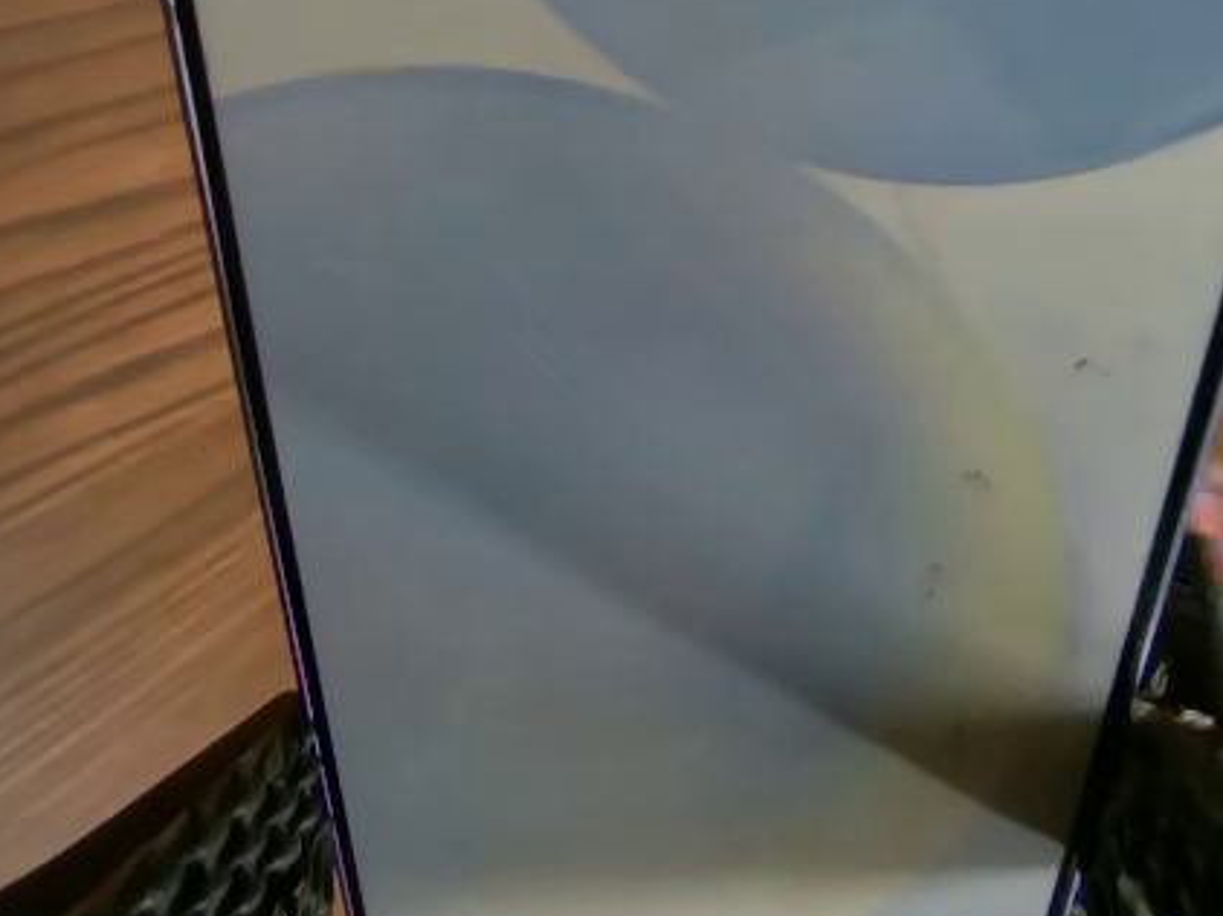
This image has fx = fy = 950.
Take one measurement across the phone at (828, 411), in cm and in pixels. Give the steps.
Physical span: about 7.6 cm
Edge pixels: (247, 411), (1215, 411)
Span in pixels = 1215 - 247 = 968 px
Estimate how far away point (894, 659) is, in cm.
8.4
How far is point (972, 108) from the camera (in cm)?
6.4
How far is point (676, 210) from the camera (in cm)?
6.8
